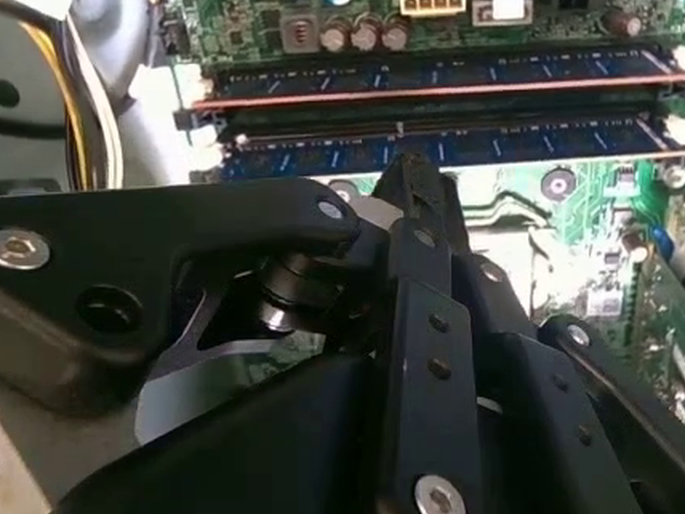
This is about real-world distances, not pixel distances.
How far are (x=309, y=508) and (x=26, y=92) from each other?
20.9 cm

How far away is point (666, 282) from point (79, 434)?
7.23 inches

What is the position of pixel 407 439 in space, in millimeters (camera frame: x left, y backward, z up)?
(-7, -68, -19)

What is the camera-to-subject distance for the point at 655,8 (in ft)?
0.574

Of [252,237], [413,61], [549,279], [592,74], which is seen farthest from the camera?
[549,279]

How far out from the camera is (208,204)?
95mm

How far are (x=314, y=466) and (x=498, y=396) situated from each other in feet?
0.114

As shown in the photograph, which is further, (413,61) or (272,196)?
(413,61)

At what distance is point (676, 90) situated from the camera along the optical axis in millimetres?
174

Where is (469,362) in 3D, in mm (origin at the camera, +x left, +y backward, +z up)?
(-17, -86, -14)

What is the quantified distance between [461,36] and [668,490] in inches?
5.45

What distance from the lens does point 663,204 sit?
0.210m

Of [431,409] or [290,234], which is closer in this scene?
[431,409]

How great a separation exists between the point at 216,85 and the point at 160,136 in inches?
1.90

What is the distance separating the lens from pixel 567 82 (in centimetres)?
16.2

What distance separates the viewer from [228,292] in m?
0.106

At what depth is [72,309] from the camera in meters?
0.069

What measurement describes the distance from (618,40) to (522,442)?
5.69 inches

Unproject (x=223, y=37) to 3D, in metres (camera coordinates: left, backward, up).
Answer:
(0.037, -0.197, 0.069)

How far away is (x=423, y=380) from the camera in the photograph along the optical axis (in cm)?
7.8

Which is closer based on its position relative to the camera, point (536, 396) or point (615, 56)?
point (536, 396)

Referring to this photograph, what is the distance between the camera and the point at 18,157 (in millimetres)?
240

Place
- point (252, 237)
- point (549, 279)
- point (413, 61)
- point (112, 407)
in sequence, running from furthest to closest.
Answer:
point (549, 279)
point (413, 61)
point (252, 237)
point (112, 407)
